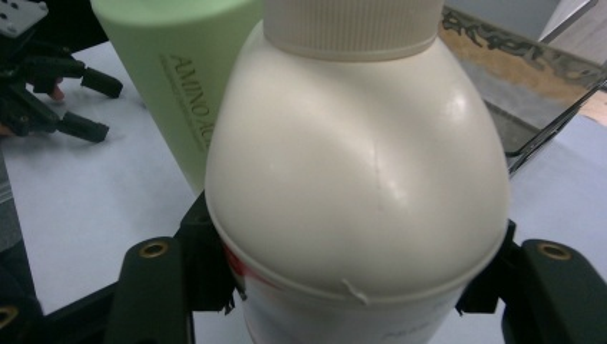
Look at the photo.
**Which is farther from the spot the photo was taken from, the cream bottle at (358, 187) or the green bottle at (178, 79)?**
the green bottle

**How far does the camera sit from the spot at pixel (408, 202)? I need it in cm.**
5.8 cm

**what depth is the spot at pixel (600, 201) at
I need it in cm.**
26.4 cm

